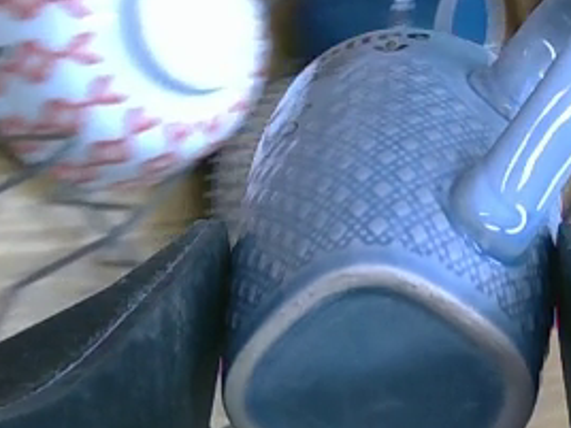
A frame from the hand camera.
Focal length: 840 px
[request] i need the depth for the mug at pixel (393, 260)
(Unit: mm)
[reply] 120
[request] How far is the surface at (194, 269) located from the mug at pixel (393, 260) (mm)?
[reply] 30
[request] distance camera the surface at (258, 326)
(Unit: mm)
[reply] 127
